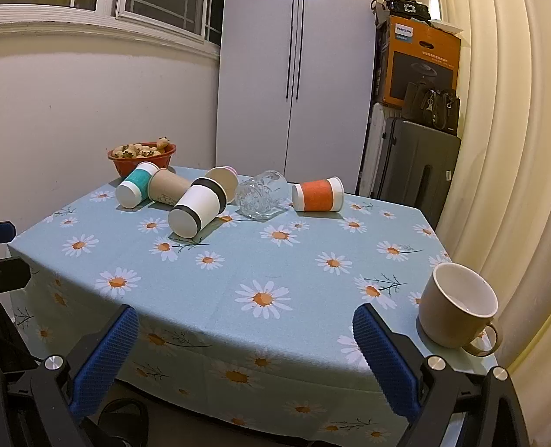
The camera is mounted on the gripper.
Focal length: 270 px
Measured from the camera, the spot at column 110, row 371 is 7.1 centimeters away.
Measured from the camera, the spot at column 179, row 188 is 46.9 centimeters away.
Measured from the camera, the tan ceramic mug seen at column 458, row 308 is 21.8 centimeters away.
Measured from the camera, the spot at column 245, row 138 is 177.3 centimeters away.
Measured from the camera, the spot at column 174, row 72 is 115.9 centimeters away.
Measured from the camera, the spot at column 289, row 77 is 154.0 centimeters away.
